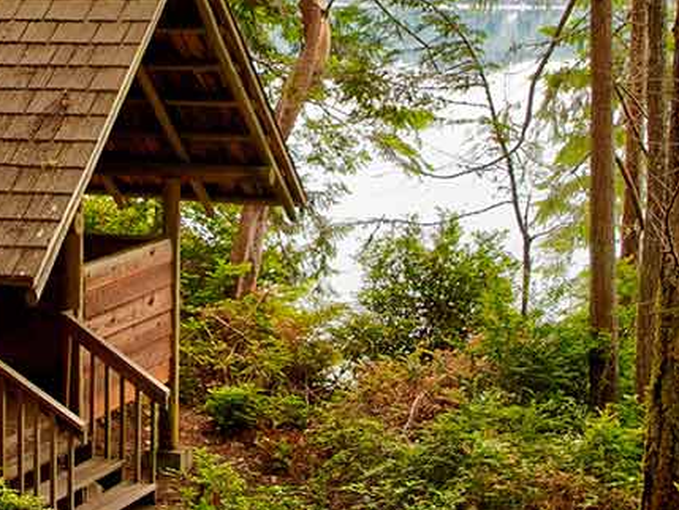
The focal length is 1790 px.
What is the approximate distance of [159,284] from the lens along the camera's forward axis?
1272 centimetres

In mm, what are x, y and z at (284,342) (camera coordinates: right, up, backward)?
(-511, -797, -16182)

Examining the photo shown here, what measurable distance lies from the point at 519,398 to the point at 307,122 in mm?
7234

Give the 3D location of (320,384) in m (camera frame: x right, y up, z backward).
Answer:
(-0.18, -1.14, -15.83)

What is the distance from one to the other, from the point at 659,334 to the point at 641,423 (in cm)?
380

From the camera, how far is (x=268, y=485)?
42.5ft

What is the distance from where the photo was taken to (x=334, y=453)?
13.0m

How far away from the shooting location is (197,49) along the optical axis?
1144 centimetres

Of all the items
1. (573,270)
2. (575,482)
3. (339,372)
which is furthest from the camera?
(573,270)

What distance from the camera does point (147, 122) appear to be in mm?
12465

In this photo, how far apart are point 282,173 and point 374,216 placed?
809cm

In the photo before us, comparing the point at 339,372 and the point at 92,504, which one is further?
the point at 339,372

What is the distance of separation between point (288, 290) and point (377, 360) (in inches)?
115

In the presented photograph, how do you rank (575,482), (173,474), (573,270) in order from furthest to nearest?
(573,270)
(173,474)
(575,482)

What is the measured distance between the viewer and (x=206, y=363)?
1663 cm

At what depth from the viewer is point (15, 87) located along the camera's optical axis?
1003 cm

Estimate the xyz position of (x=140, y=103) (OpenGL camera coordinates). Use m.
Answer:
(-1.38, 1.04, -12.26)

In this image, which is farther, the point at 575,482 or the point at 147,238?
the point at 147,238

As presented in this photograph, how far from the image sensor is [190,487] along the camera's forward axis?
36.5 feet

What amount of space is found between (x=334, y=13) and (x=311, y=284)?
11.0 feet

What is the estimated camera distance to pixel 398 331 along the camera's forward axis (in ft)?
54.5

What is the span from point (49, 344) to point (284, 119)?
6200mm

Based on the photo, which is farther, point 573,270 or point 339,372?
point 573,270
